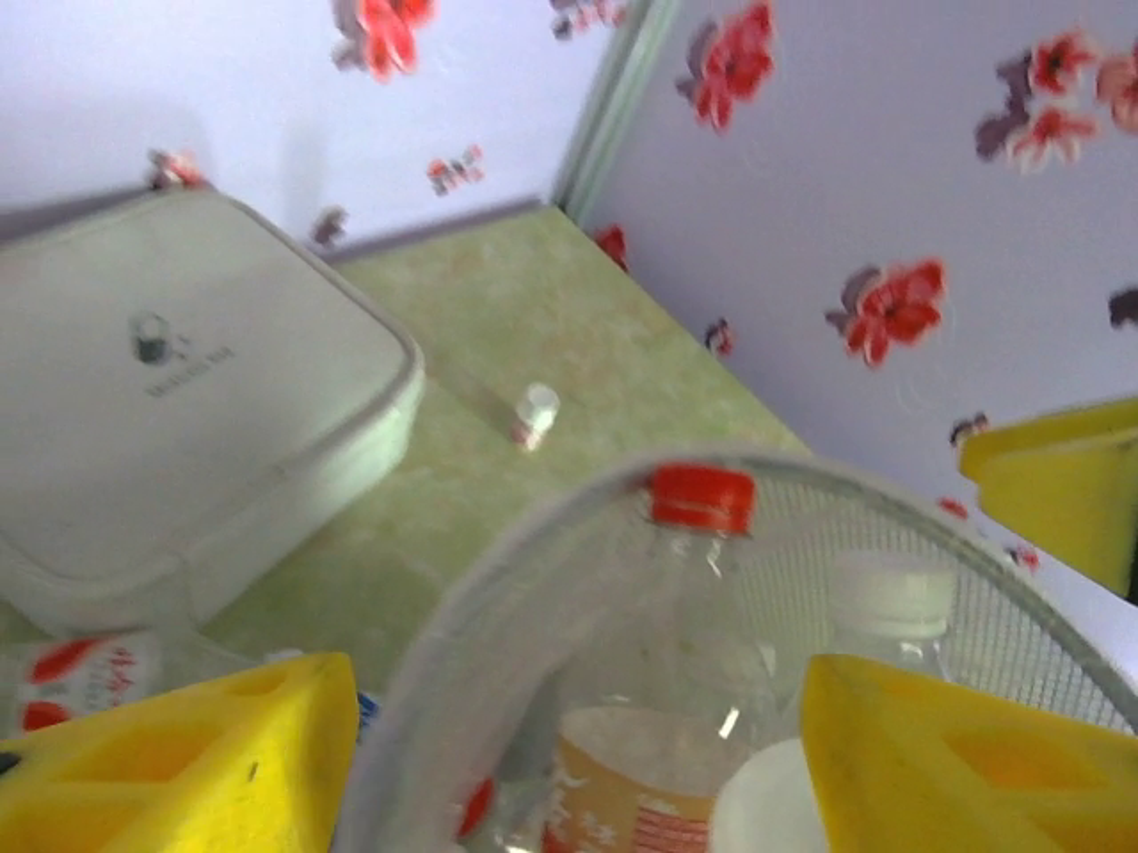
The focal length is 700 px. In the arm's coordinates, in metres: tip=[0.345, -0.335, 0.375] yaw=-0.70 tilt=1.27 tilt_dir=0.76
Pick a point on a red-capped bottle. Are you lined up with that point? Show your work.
Red-capped bottle: pixel (697, 500)
Going straight down, the gripper lands at: (446, 801)
Offset right in the picture ≈ 0.056 m
Offset up in the picture ≈ 0.077 m
Picture right, in the arm's axes = (cos(yaw), sin(yaw)) = (cos(-0.70), sin(-0.70)) = (0.765, -0.644)
Picture up, in the arm's axes = (-sin(yaw), cos(yaw)) = (0.644, 0.765)
Move = offset right * picture right + offset up * picture up = 0.056 * (0.765, -0.644) + 0.077 * (0.644, 0.765) = (0.092, 0.023) m
Goal = tip + move = (0.345, -0.335) + (0.092, 0.023) = (0.437, -0.312) m
Length of the move = sqrt(0.092^2 + 0.023^2) = 0.095 m
Lined up (within 0.02 m)? 0.095 >= 0.02, so no
